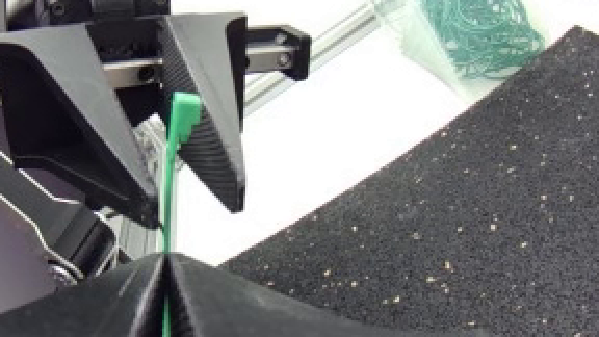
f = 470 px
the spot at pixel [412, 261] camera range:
16 inches
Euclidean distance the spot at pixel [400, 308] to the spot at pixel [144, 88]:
11 inches
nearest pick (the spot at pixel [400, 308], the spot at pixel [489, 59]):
The spot at pixel [400, 308]
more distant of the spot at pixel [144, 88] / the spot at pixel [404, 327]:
The spot at pixel [404, 327]
